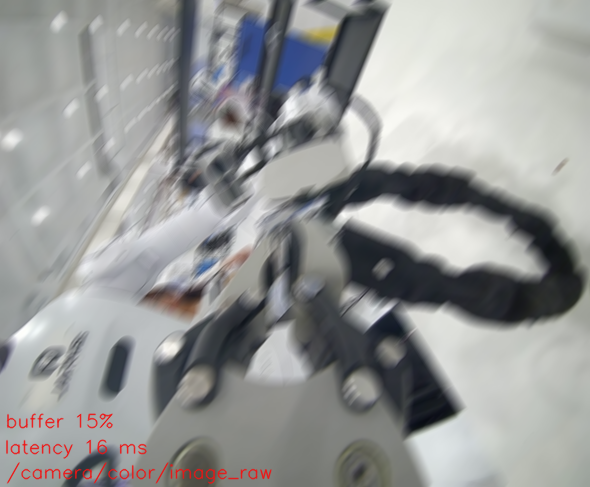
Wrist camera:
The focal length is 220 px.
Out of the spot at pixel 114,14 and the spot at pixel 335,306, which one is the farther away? The more distant is the spot at pixel 114,14.
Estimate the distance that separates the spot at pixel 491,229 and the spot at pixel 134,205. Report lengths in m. It's about 7.20 meters.
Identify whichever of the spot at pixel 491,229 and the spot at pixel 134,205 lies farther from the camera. Looks like the spot at pixel 134,205.
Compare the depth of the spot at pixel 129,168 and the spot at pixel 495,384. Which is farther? The spot at pixel 129,168 is the farther one.
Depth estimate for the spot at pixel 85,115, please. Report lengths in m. Around 4.50 meters.
